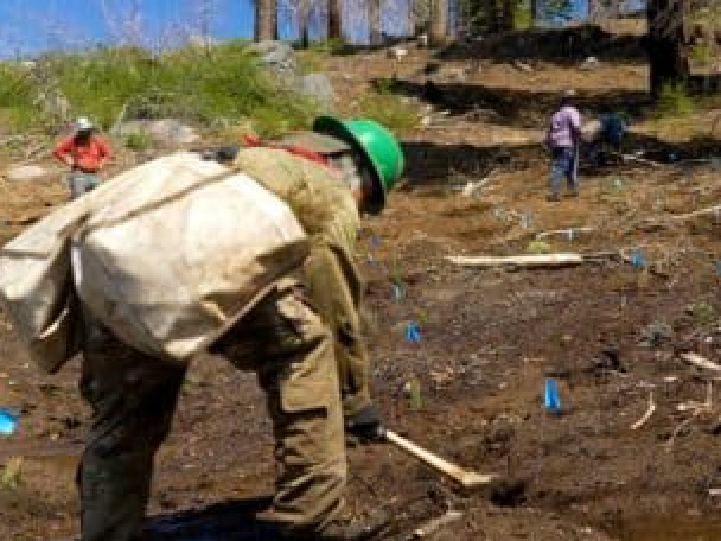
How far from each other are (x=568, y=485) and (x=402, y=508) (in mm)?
613

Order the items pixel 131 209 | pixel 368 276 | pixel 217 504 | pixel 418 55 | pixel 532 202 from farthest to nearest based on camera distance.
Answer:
pixel 418 55 > pixel 532 202 > pixel 368 276 > pixel 217 504 > pixel 131 209

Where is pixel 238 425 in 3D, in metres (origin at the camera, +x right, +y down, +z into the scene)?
(-0.61, 0.78, 5.61)

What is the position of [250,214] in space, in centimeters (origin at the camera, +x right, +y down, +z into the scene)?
(-33, -17, 332)

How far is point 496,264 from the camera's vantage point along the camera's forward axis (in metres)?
8.24

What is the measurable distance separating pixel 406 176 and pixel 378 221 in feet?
7.66

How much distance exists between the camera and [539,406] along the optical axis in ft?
16.1

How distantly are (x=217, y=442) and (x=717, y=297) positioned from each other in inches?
112

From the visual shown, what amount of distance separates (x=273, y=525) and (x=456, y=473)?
2.27 ft

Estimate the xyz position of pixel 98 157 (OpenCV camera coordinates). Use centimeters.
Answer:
(-290, -127, 1227)

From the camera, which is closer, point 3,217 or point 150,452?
point 150,452

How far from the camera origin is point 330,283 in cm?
383

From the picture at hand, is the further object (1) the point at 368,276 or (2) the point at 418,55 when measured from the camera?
(2) the point at 418,55

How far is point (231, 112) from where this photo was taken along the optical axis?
16.8m

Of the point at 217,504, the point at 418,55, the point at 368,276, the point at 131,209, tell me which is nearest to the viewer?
the point at 131,209

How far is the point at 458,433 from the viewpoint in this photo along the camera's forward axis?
4809 millimetres

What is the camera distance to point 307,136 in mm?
4067

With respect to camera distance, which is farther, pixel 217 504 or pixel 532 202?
pixel 532 202

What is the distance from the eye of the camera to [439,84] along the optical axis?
19737 millimetres

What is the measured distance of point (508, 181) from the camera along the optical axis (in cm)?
1248

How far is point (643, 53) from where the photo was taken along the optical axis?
66.6ft

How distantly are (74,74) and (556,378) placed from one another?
1408 centimetres

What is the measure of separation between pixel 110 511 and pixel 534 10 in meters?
47.9
